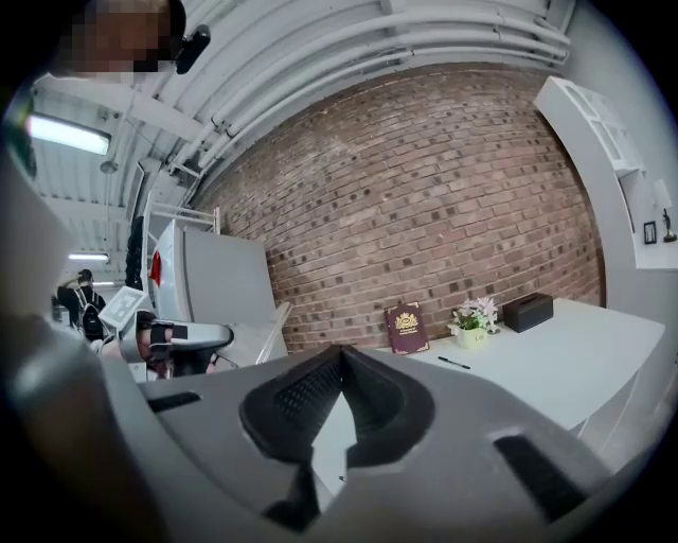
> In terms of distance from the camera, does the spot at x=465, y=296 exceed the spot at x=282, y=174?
nope
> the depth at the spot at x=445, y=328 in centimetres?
about 66.7 centimeters
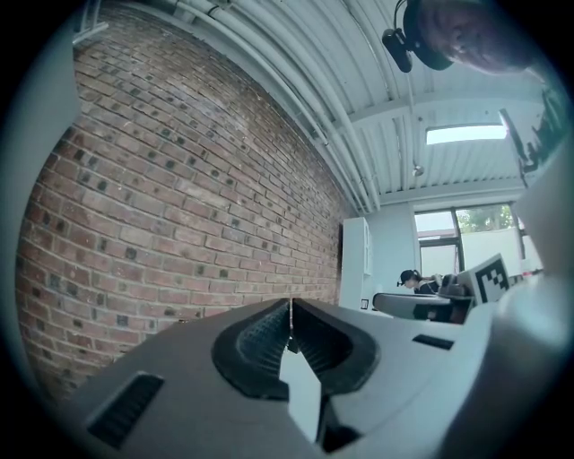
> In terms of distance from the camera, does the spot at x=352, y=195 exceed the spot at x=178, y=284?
yep
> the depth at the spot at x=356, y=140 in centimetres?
about 115.5 centimeters
